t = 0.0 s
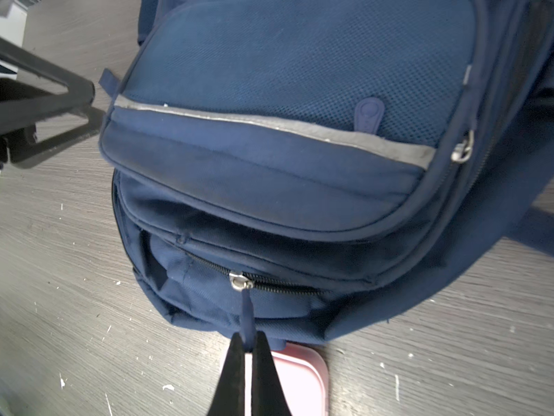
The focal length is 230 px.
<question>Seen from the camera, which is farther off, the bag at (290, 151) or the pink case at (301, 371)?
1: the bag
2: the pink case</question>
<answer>2</answer>
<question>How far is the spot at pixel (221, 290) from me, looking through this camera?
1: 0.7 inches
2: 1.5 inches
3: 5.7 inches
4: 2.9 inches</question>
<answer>3</answer>
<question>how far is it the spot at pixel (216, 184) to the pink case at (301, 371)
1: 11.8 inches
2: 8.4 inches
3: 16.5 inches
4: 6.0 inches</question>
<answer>4</answer>
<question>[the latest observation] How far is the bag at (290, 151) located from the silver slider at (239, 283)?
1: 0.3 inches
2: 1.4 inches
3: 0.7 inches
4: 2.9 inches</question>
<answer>4</answer>
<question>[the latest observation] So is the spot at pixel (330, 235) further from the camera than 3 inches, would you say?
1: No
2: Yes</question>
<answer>2</answer>
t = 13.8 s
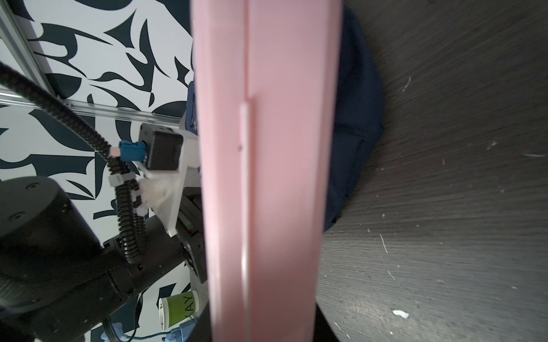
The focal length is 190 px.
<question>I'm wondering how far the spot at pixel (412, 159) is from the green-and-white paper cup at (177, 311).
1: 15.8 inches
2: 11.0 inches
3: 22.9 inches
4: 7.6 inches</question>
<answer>4</answer>
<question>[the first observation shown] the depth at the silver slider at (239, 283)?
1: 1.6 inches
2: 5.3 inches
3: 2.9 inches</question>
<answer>2</answer>
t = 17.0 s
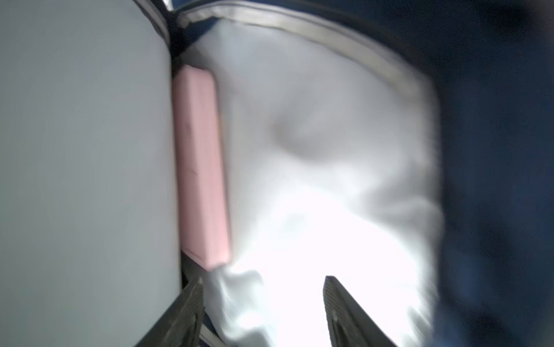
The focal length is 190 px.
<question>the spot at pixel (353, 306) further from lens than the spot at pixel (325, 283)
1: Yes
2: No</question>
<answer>2</answer>
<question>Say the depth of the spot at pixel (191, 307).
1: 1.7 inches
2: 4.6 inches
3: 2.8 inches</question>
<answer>3</answer>
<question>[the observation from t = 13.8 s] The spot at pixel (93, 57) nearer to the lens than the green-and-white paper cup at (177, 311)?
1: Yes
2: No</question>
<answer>2</answer>
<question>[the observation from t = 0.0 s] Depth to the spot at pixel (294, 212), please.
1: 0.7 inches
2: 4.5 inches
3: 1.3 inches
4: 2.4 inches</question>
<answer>2</answer>
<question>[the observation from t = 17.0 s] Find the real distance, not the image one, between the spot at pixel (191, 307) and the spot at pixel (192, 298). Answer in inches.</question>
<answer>0.1 inches</answer>
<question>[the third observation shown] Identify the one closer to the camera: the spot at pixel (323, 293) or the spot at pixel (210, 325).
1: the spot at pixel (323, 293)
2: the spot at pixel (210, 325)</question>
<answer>1</answer>
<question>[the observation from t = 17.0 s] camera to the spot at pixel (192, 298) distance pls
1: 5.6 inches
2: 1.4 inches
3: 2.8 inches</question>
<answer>3</answer>
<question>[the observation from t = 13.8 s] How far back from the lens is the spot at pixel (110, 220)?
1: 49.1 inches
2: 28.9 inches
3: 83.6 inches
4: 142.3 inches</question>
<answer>2</answer>
